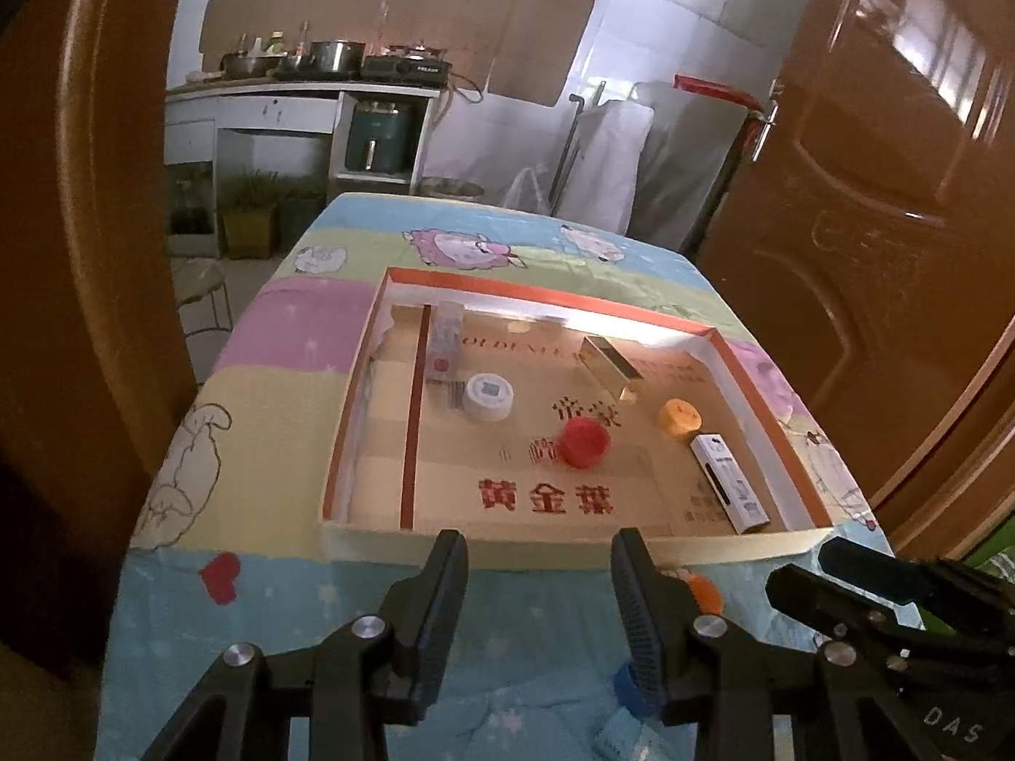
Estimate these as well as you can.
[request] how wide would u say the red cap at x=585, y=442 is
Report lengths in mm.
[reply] About 30 mm.
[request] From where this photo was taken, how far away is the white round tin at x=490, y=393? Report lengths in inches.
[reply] Depth: 10.4 in.
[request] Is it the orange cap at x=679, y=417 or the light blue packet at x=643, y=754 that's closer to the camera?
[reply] The light blue packet is nearer the lens.
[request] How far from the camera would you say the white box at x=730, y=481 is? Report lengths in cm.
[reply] The white box at x=730, y=481 sits about 27.6 cm away.
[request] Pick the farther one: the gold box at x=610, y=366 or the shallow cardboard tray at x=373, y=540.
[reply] The more distant is the gold box.
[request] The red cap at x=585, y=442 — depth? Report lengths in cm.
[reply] Around 26.1 cm.
